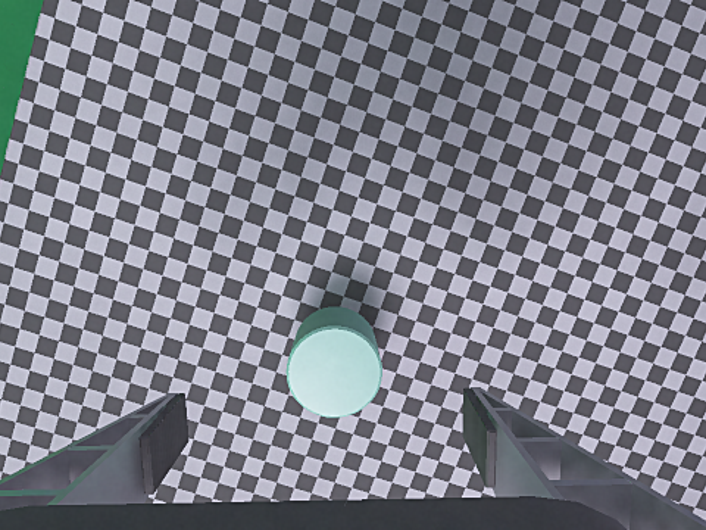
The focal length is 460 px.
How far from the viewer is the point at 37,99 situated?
195 millimetres

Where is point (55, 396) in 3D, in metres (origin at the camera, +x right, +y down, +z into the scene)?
(-0.140, 0.062, 0.214)

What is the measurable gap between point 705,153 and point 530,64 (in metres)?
0.091

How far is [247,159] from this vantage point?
201 millimetres

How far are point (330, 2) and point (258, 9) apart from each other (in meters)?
0.031

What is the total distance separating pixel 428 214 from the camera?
8.15 inches

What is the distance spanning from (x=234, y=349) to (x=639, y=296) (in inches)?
7.59

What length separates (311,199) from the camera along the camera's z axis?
0.205m

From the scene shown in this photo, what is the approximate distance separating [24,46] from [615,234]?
787mm

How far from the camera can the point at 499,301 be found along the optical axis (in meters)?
0.214

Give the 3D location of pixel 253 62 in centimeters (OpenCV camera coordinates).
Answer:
(-4.3, -8.7, 19.5)

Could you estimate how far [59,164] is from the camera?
0.199 meters

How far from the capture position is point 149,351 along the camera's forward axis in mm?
213

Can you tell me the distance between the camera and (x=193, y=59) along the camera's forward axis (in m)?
0.194
